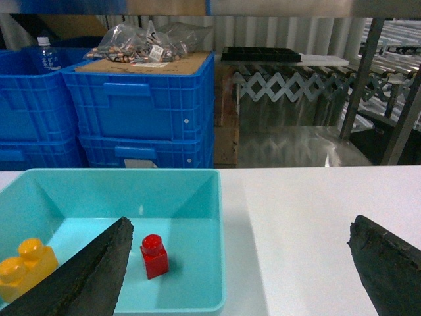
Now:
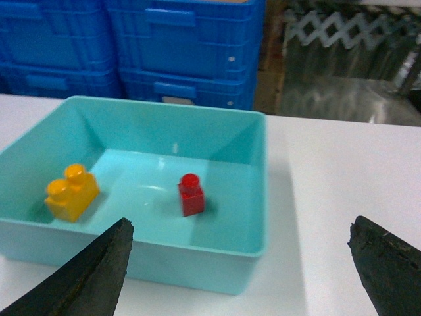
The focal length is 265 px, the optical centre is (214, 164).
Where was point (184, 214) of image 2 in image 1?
[148, 277]
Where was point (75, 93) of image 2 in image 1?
[33, 163]
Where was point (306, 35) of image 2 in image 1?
[255, 92]
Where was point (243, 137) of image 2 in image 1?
[201, 192]
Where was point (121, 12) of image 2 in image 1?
[80, 87]
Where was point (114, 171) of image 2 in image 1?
[74, 240]
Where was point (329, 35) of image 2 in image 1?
[275, 92]
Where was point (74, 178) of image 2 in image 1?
[29, 253]
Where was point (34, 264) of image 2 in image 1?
out of view
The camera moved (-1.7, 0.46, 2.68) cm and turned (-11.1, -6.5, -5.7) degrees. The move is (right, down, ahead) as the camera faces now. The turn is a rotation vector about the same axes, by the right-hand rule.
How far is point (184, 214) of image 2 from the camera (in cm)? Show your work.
Same point in image 1: (148, 277)
Lens distortion: small
Corrected for the turn = (148, 277) rotated by (11.1, 6.5, 5.7) degrees = (175, 214)
Shift in x = 175 − 184 = -9 px, too small to triangulate
Estimated depth ≈ 37.2 cm
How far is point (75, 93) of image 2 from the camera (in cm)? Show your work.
Same point in image 1: (33, 163)
Lens distortion: small
Corrected for the turn = (33, 163) rotated by (11.1, 6.5, 5.7) degrees = (74, 97)
Shift in y = 97 − 93 = 4 px, too small to triangulate
Estimated depth ≈ 67.0 cm
